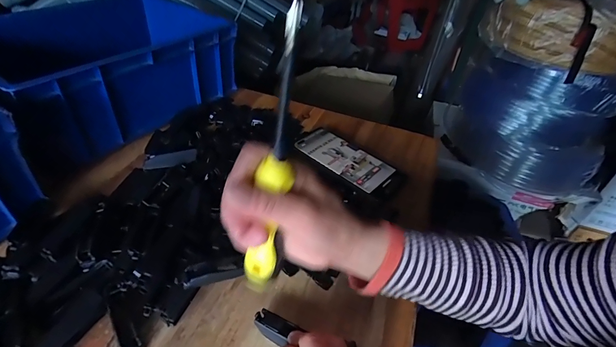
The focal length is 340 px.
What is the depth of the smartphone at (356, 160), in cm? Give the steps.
Opposite edges: (304, 136), (397, 190)
True size parallel to the image plane ~ 15.6 cm
Size in the image = sqrt((397 - 304)**2 + (190 - 136)**2) = 108 px
Distance from the camera = focal length * true size / size in the image = 340 * 15.6 / 108 = 49.1 cm
